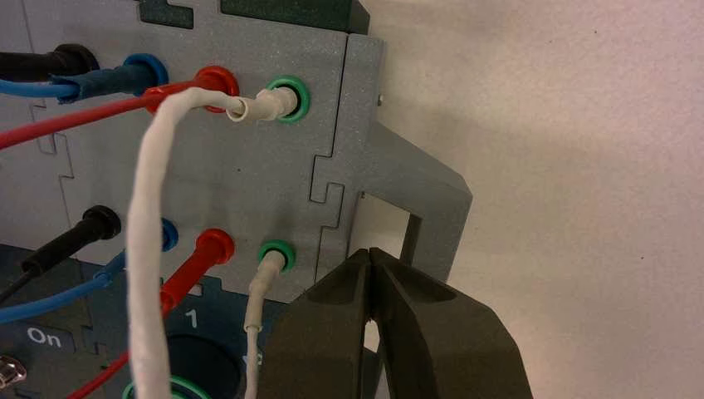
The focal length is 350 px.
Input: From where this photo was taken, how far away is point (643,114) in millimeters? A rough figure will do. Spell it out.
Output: One hundred thirty millimetres
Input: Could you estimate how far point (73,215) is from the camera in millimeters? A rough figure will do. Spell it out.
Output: One hundred twenty-eight millimetres
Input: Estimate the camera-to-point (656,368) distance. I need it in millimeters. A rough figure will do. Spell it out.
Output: One hundred seventy-one millimetres
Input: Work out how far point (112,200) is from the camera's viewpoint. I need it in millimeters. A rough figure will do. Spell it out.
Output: One hundred twenty-three millimetres
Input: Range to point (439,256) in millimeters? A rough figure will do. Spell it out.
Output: One hundred sixteen millimetres
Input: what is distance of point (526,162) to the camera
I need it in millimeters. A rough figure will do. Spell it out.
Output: One hundred forty-four millimetres
